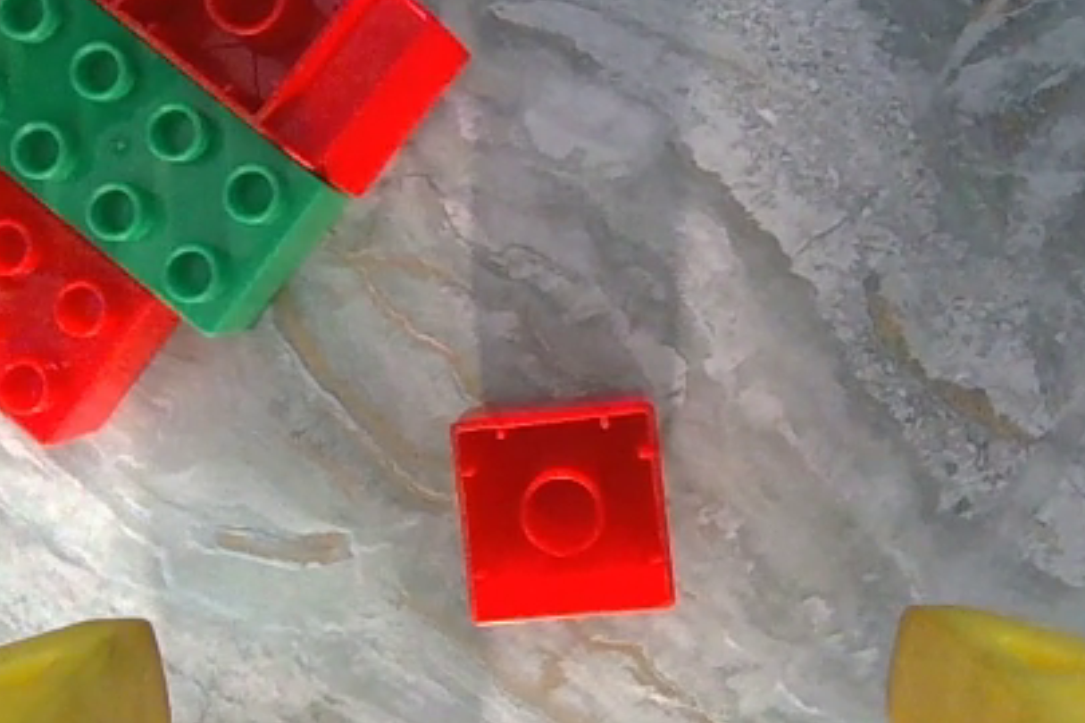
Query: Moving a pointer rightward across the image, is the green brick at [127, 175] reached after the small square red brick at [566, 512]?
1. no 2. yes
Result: 1. no
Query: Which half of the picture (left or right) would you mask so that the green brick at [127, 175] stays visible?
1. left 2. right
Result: 2. right
